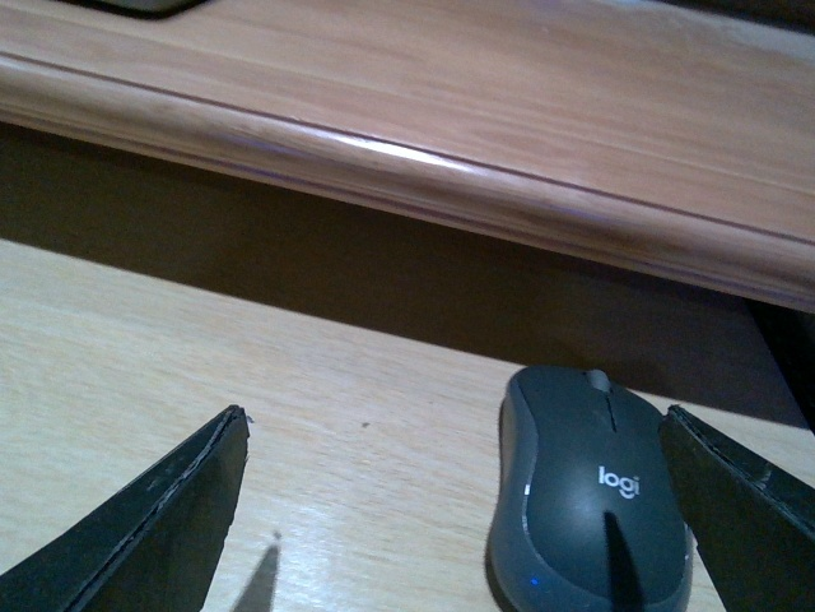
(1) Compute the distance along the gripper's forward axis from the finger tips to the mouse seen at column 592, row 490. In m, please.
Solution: About 0.022 metres
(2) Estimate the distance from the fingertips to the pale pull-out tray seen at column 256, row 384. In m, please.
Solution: About 0.111 metres
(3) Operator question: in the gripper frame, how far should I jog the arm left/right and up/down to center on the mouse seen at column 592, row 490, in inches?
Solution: 1.7 inches right; 1.7 inches down
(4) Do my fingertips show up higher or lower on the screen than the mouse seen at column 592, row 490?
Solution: Higher
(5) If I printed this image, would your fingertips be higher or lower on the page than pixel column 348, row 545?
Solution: Higher
